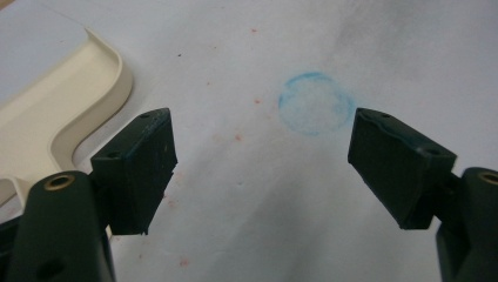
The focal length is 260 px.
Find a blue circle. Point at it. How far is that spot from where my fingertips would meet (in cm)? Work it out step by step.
Where the fingertips would meet: at (260, 130), depth ≈ 10.8 cm
Blue circle: at (316, 102), depth ≈ 16.2 cm
Forward = object depth − fingertip depth = 16.2 − 10.8 = 5.4 cm
Right of the fingertips ≈ 3.8 cm
Down from the fingertips ≈ -2.0 cm
Distance = √(forward² + right² + down²) = √(5.4² + 3.8² + (-2.0)²) = 6.9 cm
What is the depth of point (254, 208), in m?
0.136
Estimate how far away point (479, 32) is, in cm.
16.5
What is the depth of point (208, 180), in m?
0.149
